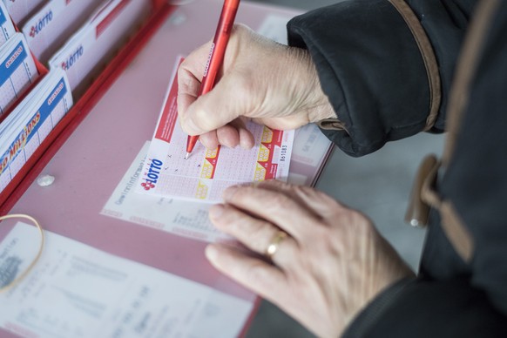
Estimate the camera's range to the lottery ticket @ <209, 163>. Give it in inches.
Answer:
Somewhere near 22.6in.
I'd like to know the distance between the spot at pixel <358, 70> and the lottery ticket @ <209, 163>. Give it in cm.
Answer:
About 12.4cm, straight-line.
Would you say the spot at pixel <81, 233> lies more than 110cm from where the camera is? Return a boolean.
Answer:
false
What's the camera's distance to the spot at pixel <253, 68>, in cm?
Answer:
I'd say 56.8cm.
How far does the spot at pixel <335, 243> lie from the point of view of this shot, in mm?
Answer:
Its depth is about 506mm.
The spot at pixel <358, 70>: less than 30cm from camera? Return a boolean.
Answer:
false
